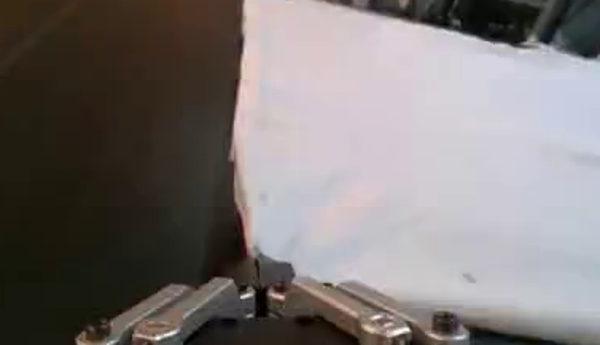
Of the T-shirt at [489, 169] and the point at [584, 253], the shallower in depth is the point at [584, 253].
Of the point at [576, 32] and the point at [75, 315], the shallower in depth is the point at [75, 315].
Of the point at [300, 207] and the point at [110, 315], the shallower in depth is the point at [110, 315].
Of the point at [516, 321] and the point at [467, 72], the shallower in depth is the point at [516, 321].
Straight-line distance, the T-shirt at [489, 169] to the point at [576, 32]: 3.188 m.
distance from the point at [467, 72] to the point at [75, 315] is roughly 0.461 m
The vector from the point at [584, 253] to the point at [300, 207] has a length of 0.176 m.
